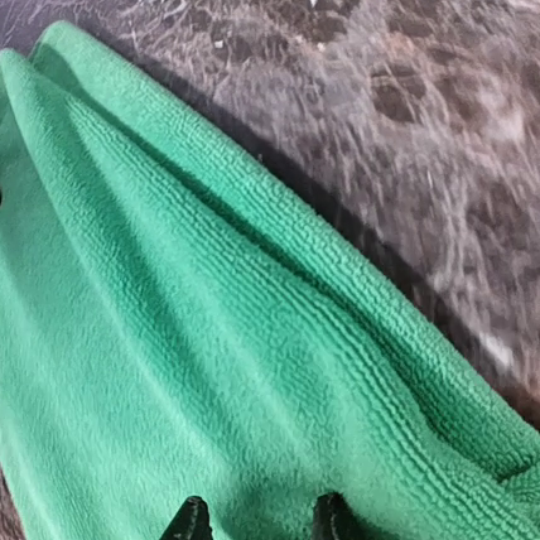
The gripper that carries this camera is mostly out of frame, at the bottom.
would 0.8 inches of forward travel leave the gripper short of the green towel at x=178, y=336

Yes.

How much do the fingers need to go left or right to get in line with the green towel, in inches?

1 inch left.

vertical offset, wrist-cam image, gripper line to the green towel
Answer in inches.

1 inch up.

